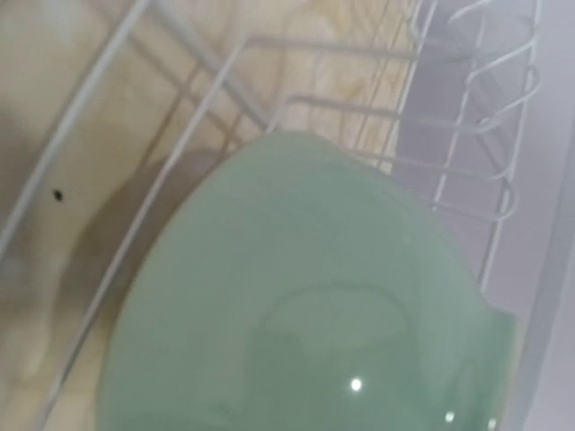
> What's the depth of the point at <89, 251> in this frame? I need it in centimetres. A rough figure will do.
13 centimetres
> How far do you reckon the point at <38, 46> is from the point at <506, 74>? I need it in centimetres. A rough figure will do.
32 centimetres
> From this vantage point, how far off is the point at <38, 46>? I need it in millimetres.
104 millimetres
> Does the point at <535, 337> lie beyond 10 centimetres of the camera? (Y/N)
Y
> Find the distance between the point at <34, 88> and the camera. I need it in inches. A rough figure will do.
4 inches
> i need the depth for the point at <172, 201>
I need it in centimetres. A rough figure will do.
15 centimetres
